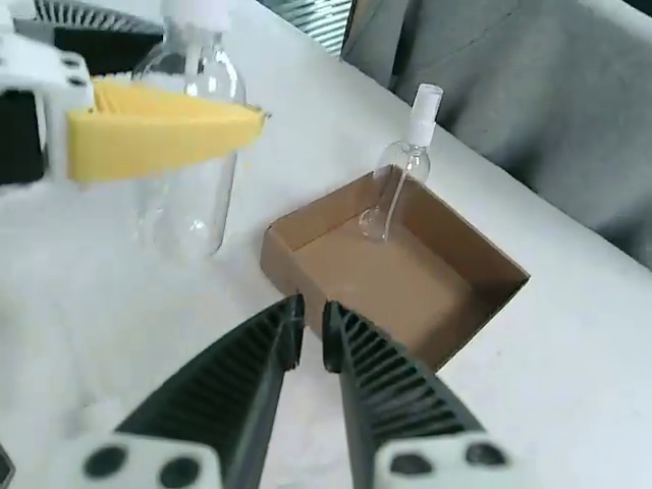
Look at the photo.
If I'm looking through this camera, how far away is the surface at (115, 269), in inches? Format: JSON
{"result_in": 13.5}
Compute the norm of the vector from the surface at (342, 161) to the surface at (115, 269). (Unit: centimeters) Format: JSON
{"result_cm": 23.0}
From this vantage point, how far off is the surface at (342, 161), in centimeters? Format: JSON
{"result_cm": 45.9}
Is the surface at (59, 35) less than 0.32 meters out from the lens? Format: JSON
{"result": true}
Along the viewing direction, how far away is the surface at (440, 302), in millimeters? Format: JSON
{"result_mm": 383}
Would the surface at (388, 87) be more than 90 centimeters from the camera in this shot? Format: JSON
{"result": false}
